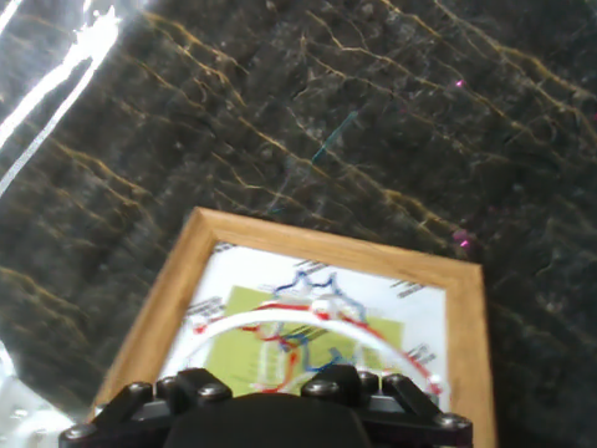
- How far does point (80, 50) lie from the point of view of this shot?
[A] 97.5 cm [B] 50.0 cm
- [B] 50.0 cm
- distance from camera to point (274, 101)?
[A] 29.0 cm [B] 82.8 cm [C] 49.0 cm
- [C] 49.0 cm
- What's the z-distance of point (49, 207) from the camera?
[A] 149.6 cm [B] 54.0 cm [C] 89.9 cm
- [B] 54.0 cm
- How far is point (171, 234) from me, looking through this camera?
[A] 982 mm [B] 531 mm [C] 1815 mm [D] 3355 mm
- [B] 531 mm
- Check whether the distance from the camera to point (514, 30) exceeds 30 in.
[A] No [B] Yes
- [A] No
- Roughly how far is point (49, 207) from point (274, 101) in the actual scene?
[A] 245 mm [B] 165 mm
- [A] 245 mm
